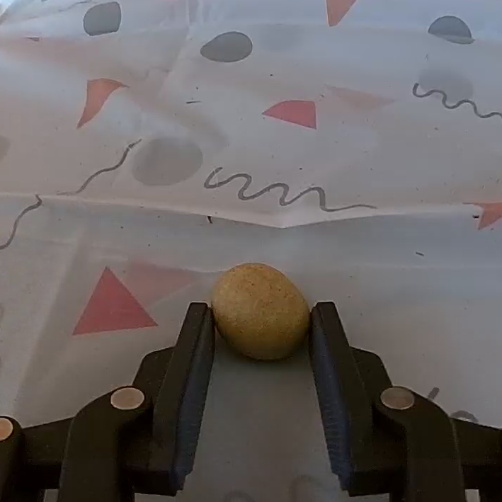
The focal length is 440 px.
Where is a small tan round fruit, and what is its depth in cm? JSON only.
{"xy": [260, 311], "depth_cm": 11.1}
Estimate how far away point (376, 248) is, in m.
0.138
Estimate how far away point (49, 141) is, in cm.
19.4
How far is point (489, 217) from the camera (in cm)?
13.0
